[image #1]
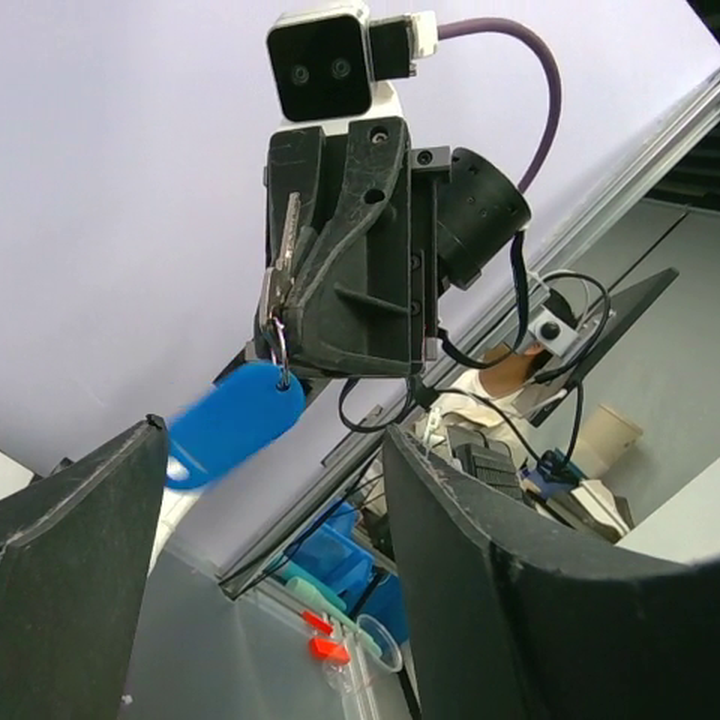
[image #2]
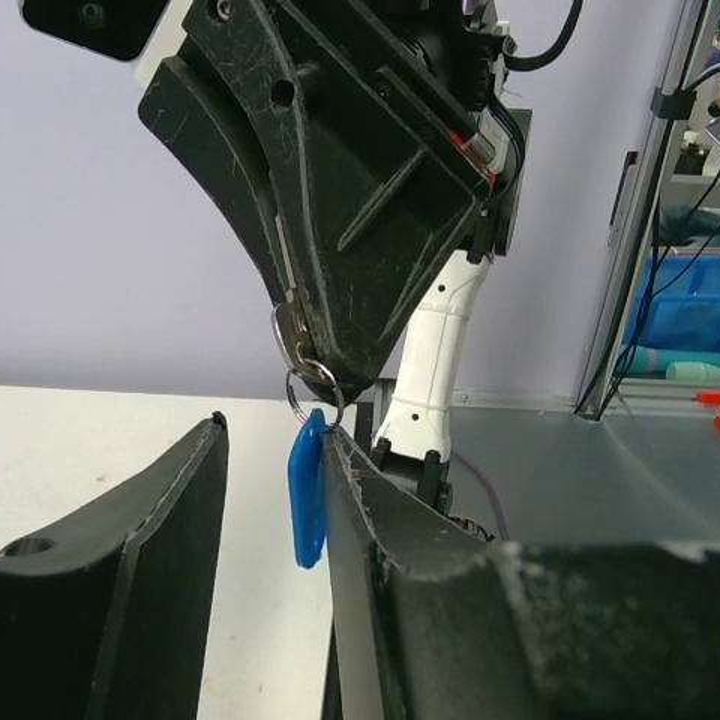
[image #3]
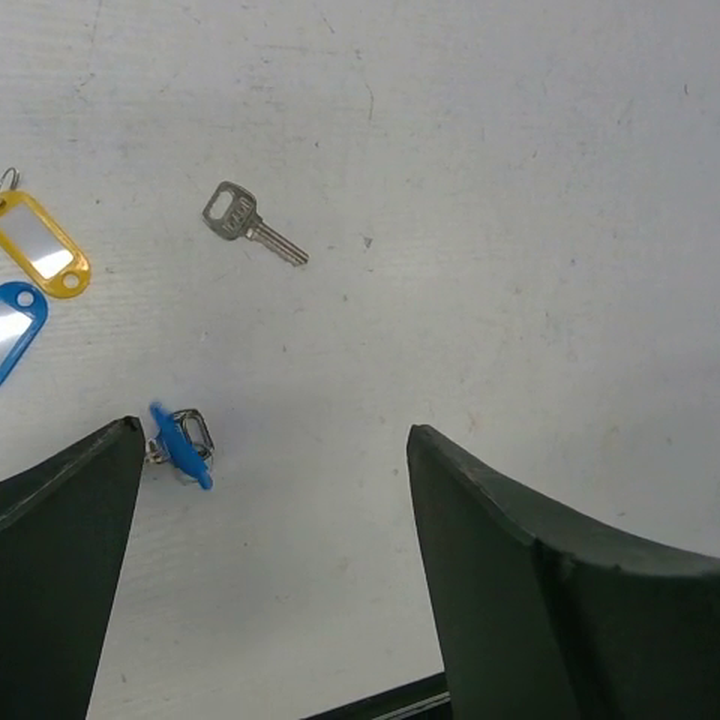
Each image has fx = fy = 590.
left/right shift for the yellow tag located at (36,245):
10 cm left.
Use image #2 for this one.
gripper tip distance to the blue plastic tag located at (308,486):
2 cm.
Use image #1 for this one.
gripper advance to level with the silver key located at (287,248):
6 cm.
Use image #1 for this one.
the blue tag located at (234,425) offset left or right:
1 cm left.
